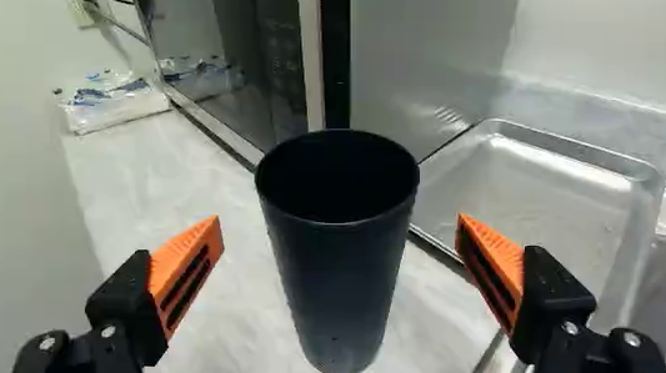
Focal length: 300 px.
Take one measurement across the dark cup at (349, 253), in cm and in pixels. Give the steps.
Real size ≈ 7.2 cm
Edges: (269, 235), (399, 265)
Size in the image = √((399 − 269)² + (265 − 235)²) = 133 px
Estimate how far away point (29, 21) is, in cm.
54.1
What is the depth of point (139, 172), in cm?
45.6
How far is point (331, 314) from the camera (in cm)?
17.5
